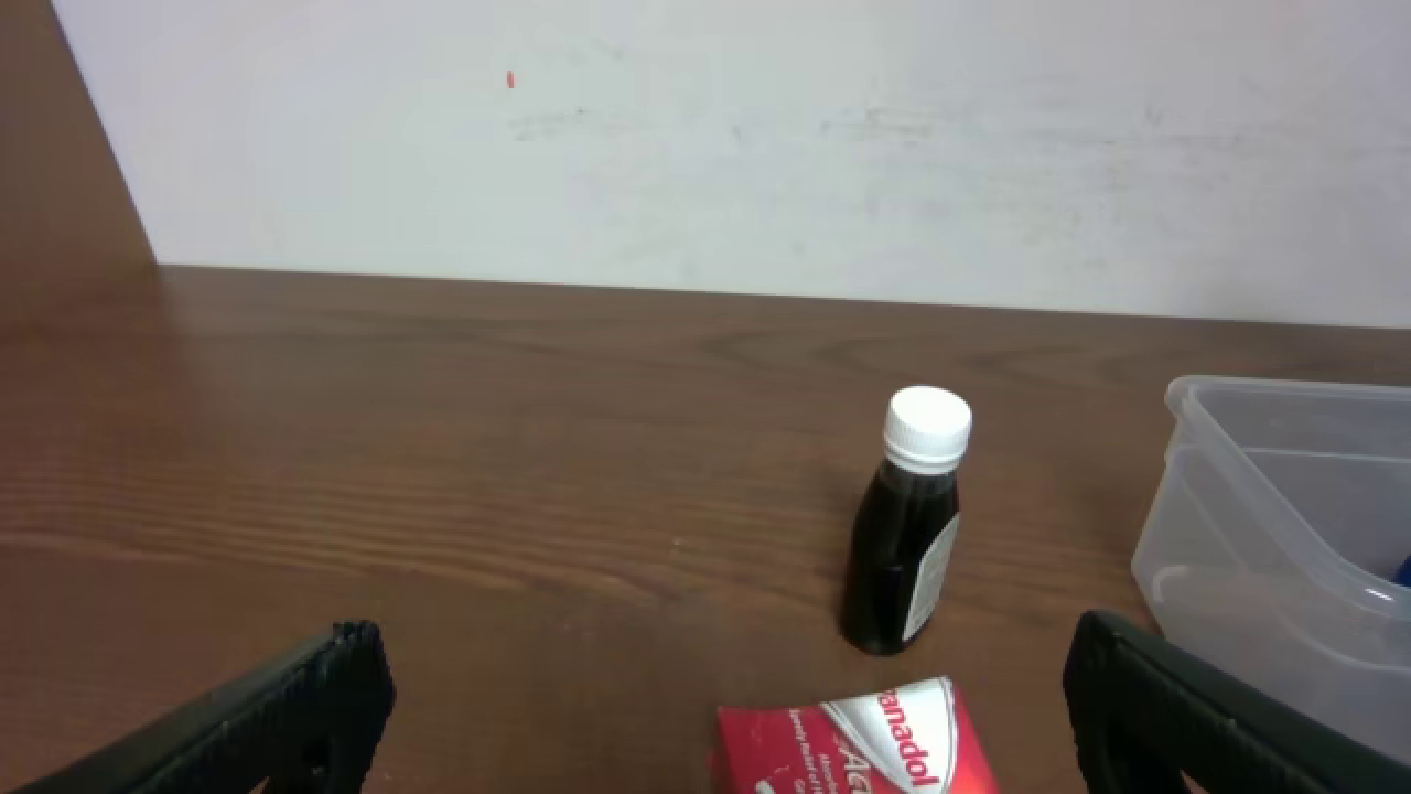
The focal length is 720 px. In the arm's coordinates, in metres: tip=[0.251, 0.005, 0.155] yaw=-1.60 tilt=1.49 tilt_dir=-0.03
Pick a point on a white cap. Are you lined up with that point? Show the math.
White cap: pixel (929, 428)
Going straight down, the gripper lands: below the picture
Error right in the picture ≈ 0.080 m
Error up in the picture ≈ 0.147 m
Picture right, in the arm's axes = (cos(yaw), sin(yaw)) = (cos(-1.60), sin(-1.60)) = (-0.029, -1.000)
Picture up, in the arm's axes = (-sin(yaw), cos(yaw)) = (1.000, -0.029)
Move = error right · picture right + error up · picture up = 0.080 · (-0.029, -1.000) + 0.147 · (1.000, -0.029) = (0.145, -0.084) m
New position = tip + move = (0.251, 0.005) + (0.145, -0.084) = (0.396, -0.079) m
Distance to move = √(0.145² + (-0.084)²) = 0.168 m
Lined up (within 0.02 m)? 0.168 ≥ 0.02, so no
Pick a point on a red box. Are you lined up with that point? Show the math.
Red box: pixel (856, 746)
Going straight down, the gripper lands: below the picture
Error right in the picture ≈ 0.053 m
Error up in the picture ≈ 0.075 m
Picture right, in the arm's axes = (cos(yaw), sin(yaw)) = (cos(-1.60), sin(-1.60)) = (-0.029, -1.000)
Picture up, in the arm's axes = (-sin(yaw), cos(yaw)) = (1.000, -0.029)
Move = error right · picture right + error up · picture up = 0.053 · (-0.029, -1.000) + 0.075 · (1.000, -0.029) = (0.073, -0.055) m
New position = tip + move = (0.251, 0.005) + (0.073, -0.055) = (0.324, -0.050) m
Distance to move = √(0.073² + (-0.055)²) = 0.091 m
Lined up (within 0.02 m)? 0.091 ≥ 0.02, so no
